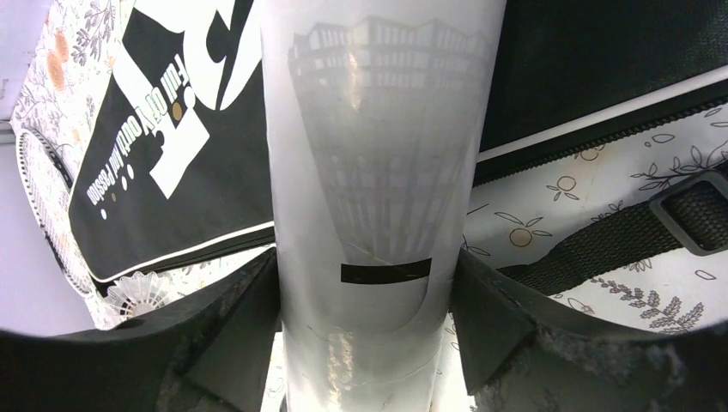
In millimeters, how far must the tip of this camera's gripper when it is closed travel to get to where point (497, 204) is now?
57

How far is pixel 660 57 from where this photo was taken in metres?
0.10

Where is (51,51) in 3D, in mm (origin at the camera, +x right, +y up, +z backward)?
(-321, 162, -373)

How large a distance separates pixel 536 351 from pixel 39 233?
0.78 meters

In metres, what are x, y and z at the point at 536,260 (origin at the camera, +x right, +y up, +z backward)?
(0.067, -0.020, -0.146)

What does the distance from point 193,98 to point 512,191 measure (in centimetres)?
19.7

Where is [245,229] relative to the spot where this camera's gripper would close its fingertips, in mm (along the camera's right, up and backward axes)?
(-77, 6, -85)

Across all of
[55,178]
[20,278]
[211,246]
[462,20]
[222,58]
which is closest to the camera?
[462,20]

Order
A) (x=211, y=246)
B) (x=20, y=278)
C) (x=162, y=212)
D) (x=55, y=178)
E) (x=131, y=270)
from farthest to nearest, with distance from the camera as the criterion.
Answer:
(x=20, y=278), (x=55, y=178), (x=131, y=270), (x=162, y=212), (x=211, y=246)

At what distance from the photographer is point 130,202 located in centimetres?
31.4

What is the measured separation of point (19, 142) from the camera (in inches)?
20.07

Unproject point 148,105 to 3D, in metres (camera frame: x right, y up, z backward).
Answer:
(-0.155, 0.075, -0.261)

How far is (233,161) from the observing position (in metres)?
0.23

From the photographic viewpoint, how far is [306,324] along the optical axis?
4.58 inches

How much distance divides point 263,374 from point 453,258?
0.07m

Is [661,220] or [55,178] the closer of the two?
[661,220]

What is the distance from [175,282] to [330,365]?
283 millimetres

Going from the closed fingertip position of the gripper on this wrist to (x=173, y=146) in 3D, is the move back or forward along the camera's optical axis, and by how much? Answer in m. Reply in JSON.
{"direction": "forward", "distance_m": 0.108}

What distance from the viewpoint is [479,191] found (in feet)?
0.50

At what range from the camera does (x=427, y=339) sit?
4.77 inches

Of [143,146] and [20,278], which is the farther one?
[20,278]

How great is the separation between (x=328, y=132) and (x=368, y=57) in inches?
0.76

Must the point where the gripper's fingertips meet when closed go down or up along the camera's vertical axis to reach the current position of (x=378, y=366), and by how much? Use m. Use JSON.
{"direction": "down", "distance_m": 0.031}

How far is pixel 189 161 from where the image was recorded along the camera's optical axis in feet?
0.83

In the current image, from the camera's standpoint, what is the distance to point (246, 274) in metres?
0.11

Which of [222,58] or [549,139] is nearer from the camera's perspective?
[549,139]
